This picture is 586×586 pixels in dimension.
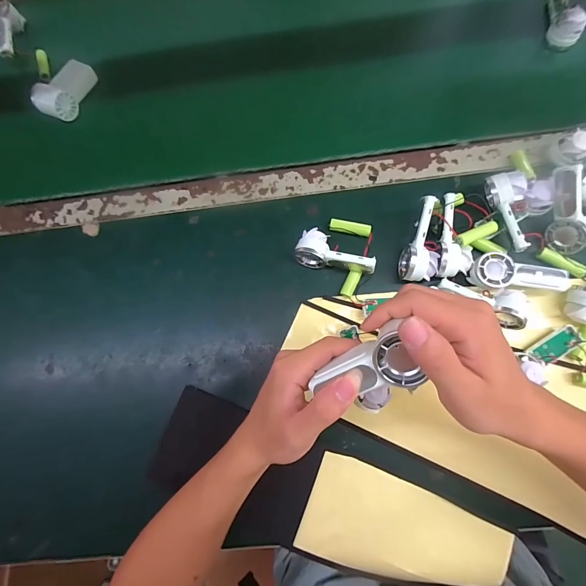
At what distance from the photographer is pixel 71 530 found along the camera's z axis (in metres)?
0.362

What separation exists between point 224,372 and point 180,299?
4.18 inches

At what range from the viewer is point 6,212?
0.445m

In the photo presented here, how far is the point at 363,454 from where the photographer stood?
13.77 inches

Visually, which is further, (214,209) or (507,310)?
(214,209)

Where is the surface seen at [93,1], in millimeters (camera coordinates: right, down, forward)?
(-332, -487, 534)

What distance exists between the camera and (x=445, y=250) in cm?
35.1

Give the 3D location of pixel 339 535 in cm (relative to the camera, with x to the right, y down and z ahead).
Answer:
(4.8, 25.1, 33.2)

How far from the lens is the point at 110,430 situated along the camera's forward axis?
1.236ft

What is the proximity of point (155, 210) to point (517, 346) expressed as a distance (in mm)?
478

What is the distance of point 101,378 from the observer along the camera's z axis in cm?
38.5

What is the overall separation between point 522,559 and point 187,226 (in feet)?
1.902

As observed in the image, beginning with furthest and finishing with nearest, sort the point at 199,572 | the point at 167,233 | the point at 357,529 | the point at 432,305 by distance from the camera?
1. the point at 167,233
2. the point at 357,529
3. the point at 199,572
4. the point at 432,305

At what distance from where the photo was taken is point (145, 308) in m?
0.398

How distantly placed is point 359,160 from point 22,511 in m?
0.581

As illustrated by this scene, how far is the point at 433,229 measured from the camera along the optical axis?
38.3cm

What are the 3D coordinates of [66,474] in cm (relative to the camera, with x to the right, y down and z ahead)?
(-26.3, 21.1, 37.3)

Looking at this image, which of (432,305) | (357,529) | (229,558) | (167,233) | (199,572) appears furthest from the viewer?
(229,558)

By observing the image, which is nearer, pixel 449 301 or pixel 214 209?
pixel 449 301

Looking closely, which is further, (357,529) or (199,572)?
(357,529)

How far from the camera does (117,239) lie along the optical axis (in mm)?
425

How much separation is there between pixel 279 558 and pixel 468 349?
1.520 feet

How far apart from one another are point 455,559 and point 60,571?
0.775 metres
